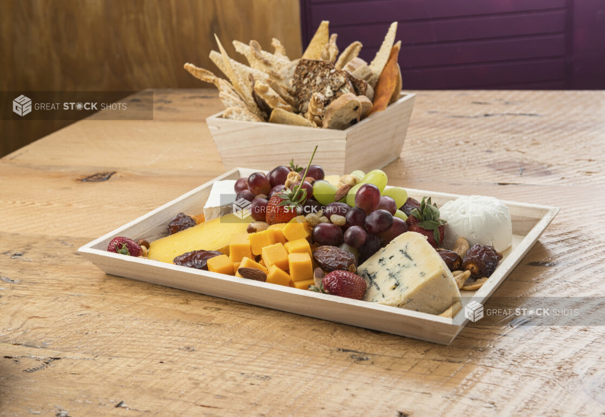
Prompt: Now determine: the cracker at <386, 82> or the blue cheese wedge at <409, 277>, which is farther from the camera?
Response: the cracker

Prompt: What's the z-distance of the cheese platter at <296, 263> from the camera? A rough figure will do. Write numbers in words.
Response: eighty-one centimetres

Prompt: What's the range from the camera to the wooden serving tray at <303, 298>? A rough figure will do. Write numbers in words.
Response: seventy-eight centimetres

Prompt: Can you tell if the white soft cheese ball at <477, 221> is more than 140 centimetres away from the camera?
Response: no

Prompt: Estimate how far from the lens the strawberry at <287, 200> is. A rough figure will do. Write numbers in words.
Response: eighty-seven centimetres

